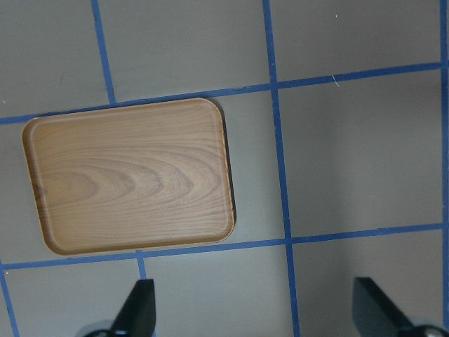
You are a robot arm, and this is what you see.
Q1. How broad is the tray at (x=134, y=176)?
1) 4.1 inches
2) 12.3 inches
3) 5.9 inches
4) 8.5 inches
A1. 2

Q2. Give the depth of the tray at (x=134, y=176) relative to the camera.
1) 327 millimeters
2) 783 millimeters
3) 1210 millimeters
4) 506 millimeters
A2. 4

